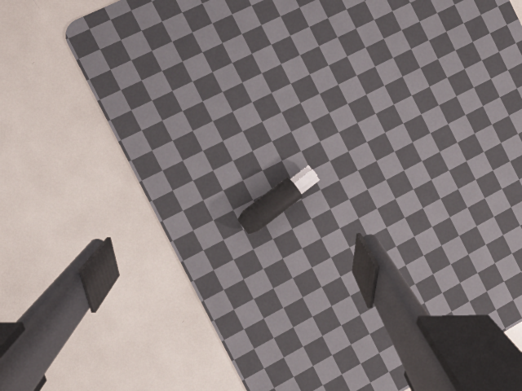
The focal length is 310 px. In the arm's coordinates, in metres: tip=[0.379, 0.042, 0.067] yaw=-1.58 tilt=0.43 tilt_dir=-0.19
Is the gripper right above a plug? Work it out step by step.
Plug: pixel (276, 200)
Where the gripper would land: (235, 230)
Error right in the image ≈ 0.026 m
Error up in the image ≈ 0.019 m
Image right, in the arm's axes = (cos(yaw), sin(yaw)) = (cos(-1.58), sin(-1.58)) = (-0.009, -1.000)
Image up, in the arm's axes = (-sin(yaw), cos(yaw)) = (1.000, -0.009)
Move = error right · image right + error up · image up = 0.026 · (-0.009, -1.000) + 0.019 · (1.000, -0.009) = (0.019, -0.026) m
New position = tip + move = (0.379, 0.042) + (0.019, -0.026) = (0.398, 0.016) m
Distance to move = √(0.019² + (-0.026)²) = 0.032 m
Lined up (within 0.02 m)? 0.032 ≥ 0.02, so no
